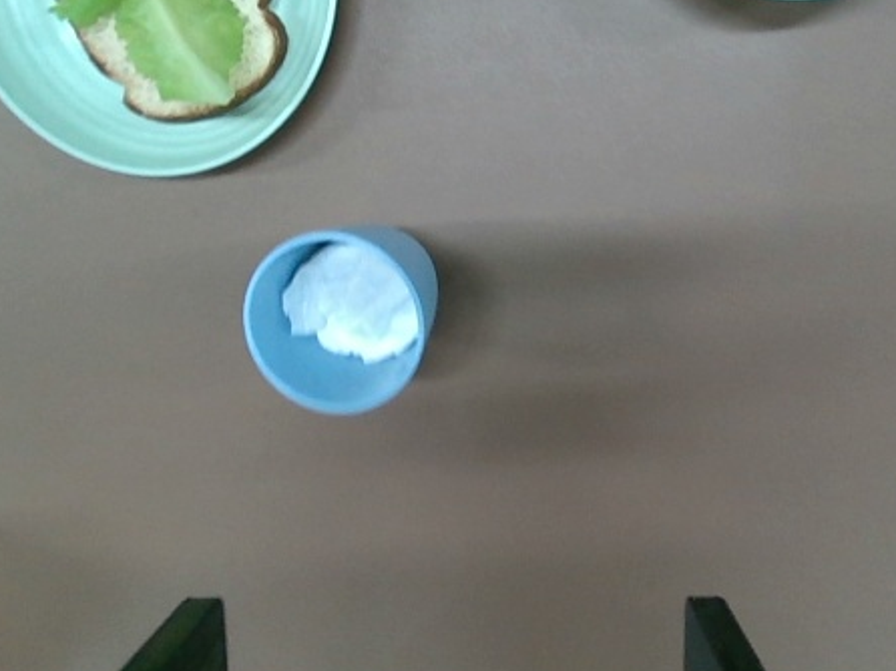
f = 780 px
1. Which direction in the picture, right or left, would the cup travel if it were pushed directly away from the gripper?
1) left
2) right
1) left
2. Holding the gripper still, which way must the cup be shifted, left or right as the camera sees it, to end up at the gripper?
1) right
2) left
1) right
